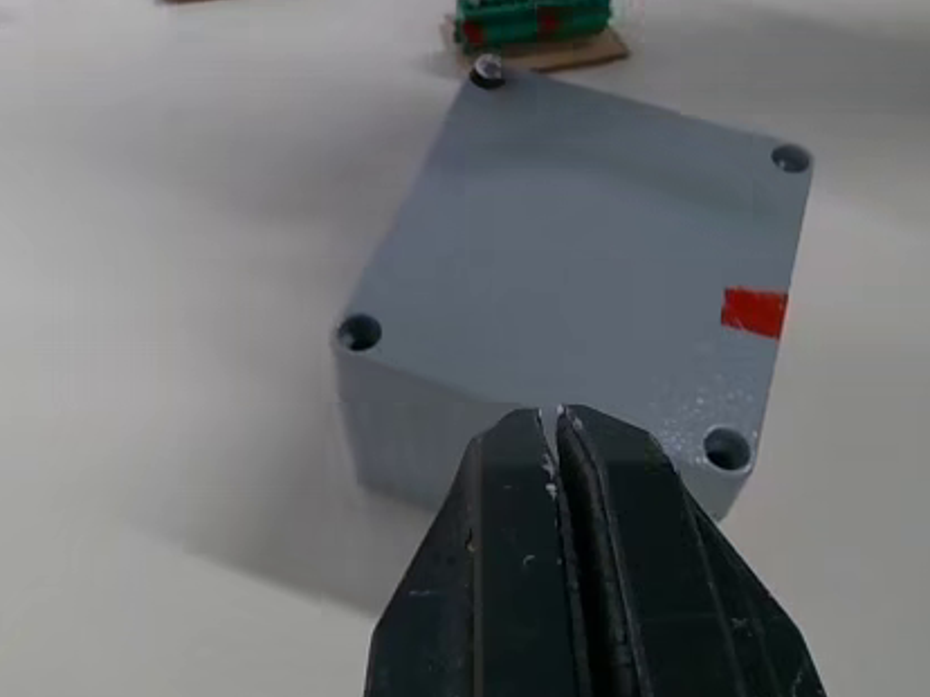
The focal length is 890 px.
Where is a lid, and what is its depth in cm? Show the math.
Pixel: (612, 266)
Opposite edges: (409, 193), (781, 327)
Size in pixels = √((781 − 409)² + (327 − 193)²) = 395 px
True size ≈ 6.8 cm
Distance from the camera = focal length × true size ÷ size in pixels = 890 × 6.8 ÷ 395 = 15.3 cm
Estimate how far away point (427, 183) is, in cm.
16.0
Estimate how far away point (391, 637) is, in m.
0.063
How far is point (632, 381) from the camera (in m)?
0.139
